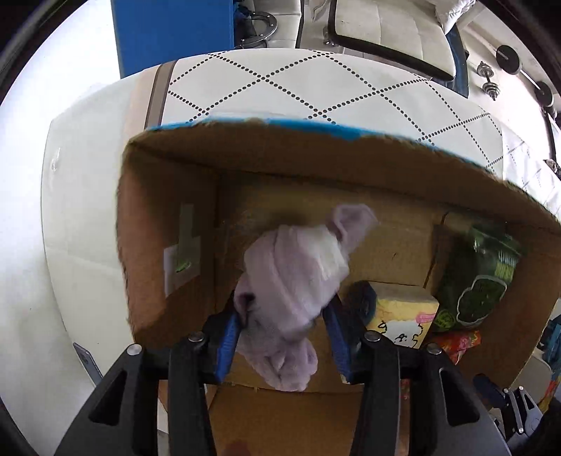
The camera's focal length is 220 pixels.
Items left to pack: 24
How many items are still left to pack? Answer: There are 24 items left to pack.
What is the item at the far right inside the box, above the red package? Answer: A dark green package
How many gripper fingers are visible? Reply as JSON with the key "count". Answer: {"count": 2}
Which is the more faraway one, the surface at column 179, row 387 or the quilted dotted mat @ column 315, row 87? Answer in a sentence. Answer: Looking at the surface at column 179, row 387 and the quilted dotted mat @ column 315, row 87, the one further back is the quilted dotted mat @ column 315, row 87.
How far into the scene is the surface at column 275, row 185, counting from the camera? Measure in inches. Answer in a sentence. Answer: From the viewpoint of this photo, the surface at column 275, row 185 is 6.4 inches away.
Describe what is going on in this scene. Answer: A black two-fingered gripper is holding a bunched-up, pale mauve cloth over an open brown cardboard box. The box also holds a few packaged items on its right side. Around the box are a pale surface and a white quilted material with dark dotted lines.
